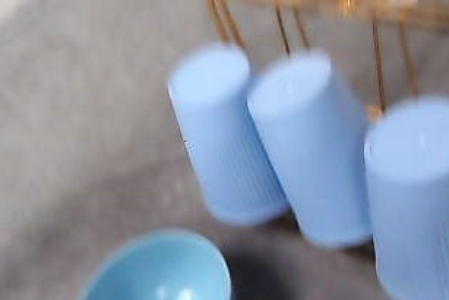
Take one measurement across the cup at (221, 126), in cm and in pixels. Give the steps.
Actual size ≈ 13.1 cm
Opposite edges: (200, 47), (249, 224)
Size in the image = sqrt((249 - 200)^2 + (224 - 47)^2) = 184 px
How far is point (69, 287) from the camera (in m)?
0.581
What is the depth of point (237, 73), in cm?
41.8
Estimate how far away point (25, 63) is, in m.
0.831
